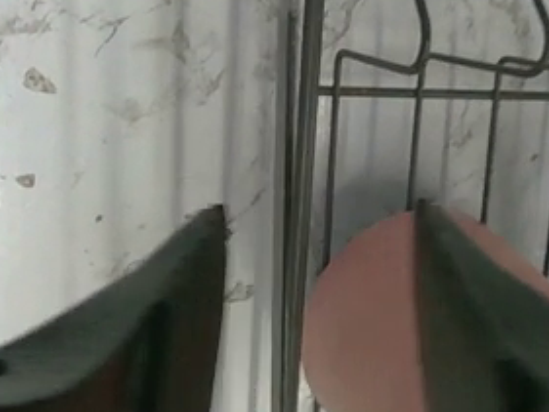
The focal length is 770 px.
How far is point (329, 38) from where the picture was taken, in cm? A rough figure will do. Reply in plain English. The camera sees point (329, 38) at a depth of 27 cm.
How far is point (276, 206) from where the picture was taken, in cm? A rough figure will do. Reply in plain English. The camera sees point (276, 206) at a depth of 29 cm.
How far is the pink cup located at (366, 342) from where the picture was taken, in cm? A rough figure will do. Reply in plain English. The camera sees the pink cup located at (366, 342) at a depth of 24 cm.
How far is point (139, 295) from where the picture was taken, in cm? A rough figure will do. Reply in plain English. The camera sees point (139, 295) at a depth of 10 cm.
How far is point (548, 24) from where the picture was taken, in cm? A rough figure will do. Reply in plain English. The camera sees point (548, 24) at a depth of 29 cm.
